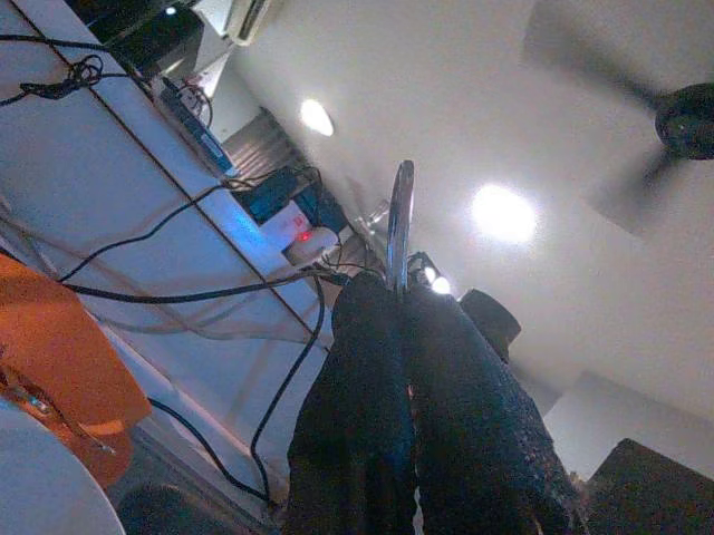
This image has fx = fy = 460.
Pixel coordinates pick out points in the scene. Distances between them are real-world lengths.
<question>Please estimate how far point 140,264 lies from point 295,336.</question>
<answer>209 mm</answer>
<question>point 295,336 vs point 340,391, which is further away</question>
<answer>point 295,336</answer>
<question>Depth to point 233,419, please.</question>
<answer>583 mm</answer>
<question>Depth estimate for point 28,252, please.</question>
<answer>455 mm</answer>
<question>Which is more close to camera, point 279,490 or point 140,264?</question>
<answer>point 140,264</answer>
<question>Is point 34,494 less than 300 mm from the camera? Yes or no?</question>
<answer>yes</answer>
